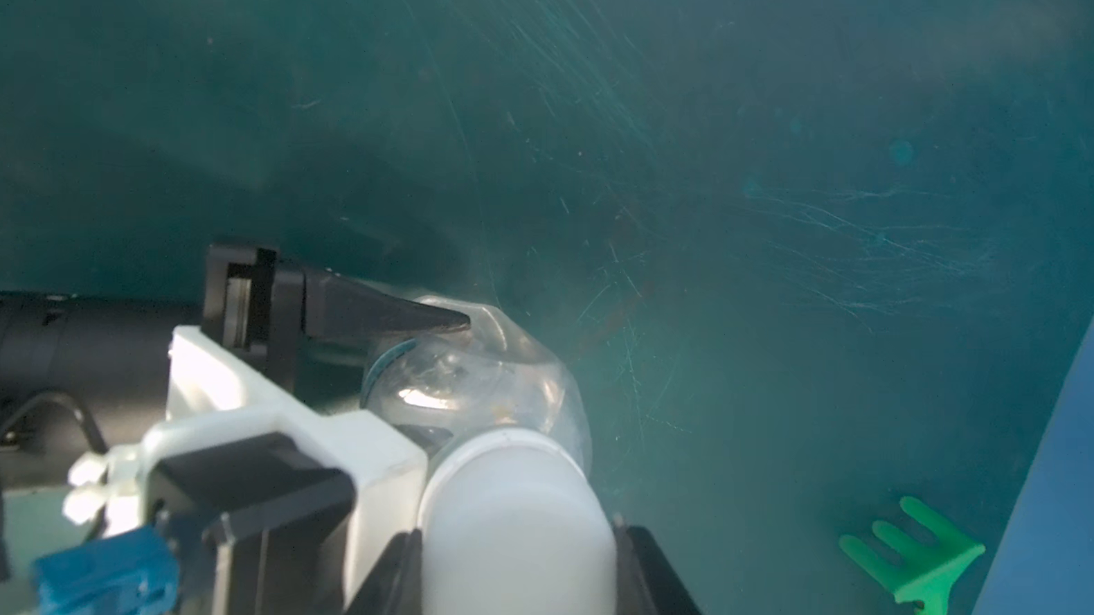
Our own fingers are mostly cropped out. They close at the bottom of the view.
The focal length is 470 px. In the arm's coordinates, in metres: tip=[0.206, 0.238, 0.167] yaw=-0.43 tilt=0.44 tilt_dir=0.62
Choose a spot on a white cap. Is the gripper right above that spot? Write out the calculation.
White cap: at (517, 533)
Where the gripper would land: (504, 561)
Gap right in the picture ~ 0.002 m
Gap up in the picture ~ 0.008 m
Picture right, in the arm's axes = (cos(yaw), sin(yaw)) = (cos(-0.43), sin(-0.43)) = (0.909, -0.417)
Picture up, in the arm's axes = (-sin(yaw), cos(yaw)) = (0.417, 0.909)
Move = gap right * picture right + gap up * picture up = 0.002 * (0.909, -0.417) + 0.008 * (0.417, 0.909) = (0.005, 0.006) m
Goal = tip + move = (0.206, 0.238) + (0.005, 0.006) = (0.211, 0.244) m
Distance to move = sqrt(0.005**2 + 0.006**2) = 0.008 m
Lined up (within 0.02 m)? 0.008 < 0.02, so yes
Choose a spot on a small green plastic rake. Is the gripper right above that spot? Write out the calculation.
Small green plastic rake: at (919, 582)
Where the gripper would land: (504, 561)
Gap right in the picture ~ 0.302 m
Gap up in the picture ~ -0.136 m
Picture right, in the arm's axes = (cos(yaw), sin(yaw)) = (cos(-0.43), sin(-0.43)) = (0.909, -0.417)
Picture up, in the arm's axes = (-sin(yaw), cos(yaw)) = (0.417, 0.909)
Move = gap right * picture right + gap up * picture up = 0.302 * (0.909, -0.417) + (-0.136) * (0.417, 0.909) = (0.218, -0.250) m
Goal = tip + move = (0.206, 0.238) + (0.218, -0.250) = (0.424, -0.012) m
Distance to move = sqrt(0.218**2 + (-0.250)**2) = 0.332 m
Lined up (within 0.02 m)? 0.332 >= 0.02, so no
